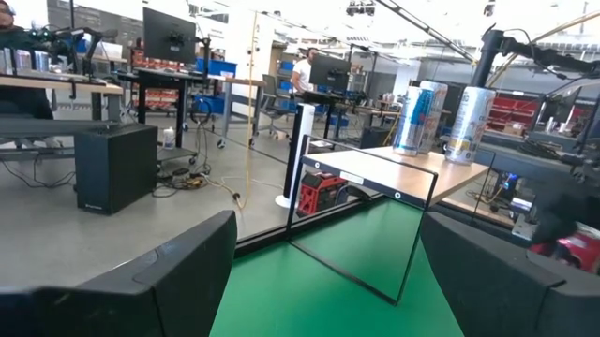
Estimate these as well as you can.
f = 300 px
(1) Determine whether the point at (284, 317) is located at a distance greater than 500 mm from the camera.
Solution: Nope.
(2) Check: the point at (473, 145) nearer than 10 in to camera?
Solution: Nope.
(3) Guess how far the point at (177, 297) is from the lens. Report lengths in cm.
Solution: 6.6 cm.
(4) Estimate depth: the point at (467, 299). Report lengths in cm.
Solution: 8.2 cm.
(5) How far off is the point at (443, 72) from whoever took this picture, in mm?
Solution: 4801 mm.
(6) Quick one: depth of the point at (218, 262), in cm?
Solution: 8.8 cm.
